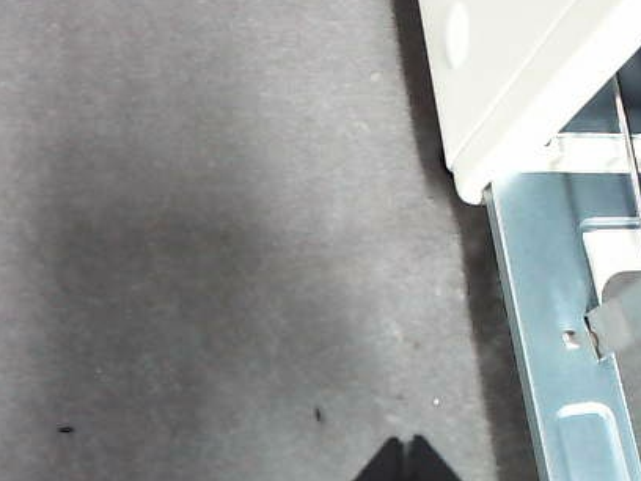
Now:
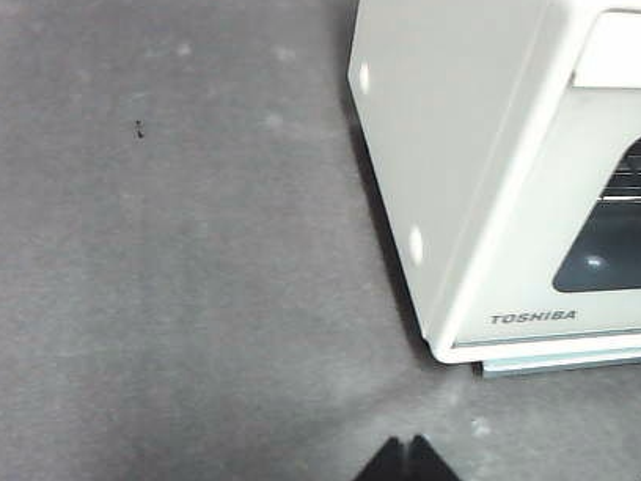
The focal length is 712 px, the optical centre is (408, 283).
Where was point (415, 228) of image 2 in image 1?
[459, 10]
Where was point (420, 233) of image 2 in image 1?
[466, 20]
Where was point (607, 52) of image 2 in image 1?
out of view
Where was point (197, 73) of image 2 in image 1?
out of view
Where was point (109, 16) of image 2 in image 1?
out of view
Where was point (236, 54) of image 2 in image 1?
out of view
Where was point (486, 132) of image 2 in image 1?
out of view
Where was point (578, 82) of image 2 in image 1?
out of view
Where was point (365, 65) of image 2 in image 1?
out of view
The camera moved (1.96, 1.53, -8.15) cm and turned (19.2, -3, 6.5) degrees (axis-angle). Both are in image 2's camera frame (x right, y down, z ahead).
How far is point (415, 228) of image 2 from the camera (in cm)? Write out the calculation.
In image 1: (459, 10)
Lens distortion: small
Corrected for the turn = (459, 10) rotated by (-19.2, 3, -6.5) degrees = (476, 254)
Parallax in x = 476 - 415 = 61 px
Pixels from centre = 476 - 408 = 68 px
Depth = (focal length × move right - pixels from centre × move ahead) / parallax = (712 × 1.96 - 68 × (-8.15)) / 61 = (1395.52 - (-554.2)) / 61 = 1949.72 / 61 = 32.0 cm
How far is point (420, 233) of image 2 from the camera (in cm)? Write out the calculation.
In image 1: (466, 20)
Lens distortion: small
Corrected for the turn = (466, 20) rotated by (-19.2, 3, -6.5) degrees = (484, 262)
Parallax in x = 484 - 420 = 64 px
Pixels from centre = 484 - 408 = 76 px
Depth = (focal length × move right - pixels from centre × move ahead) / parallax = (712 × 1.96 - 76 × (-8.15)) / 64 = (1395.52 - (-619.4)) / 64 = 2014.92 / 64 = 31.5 cm
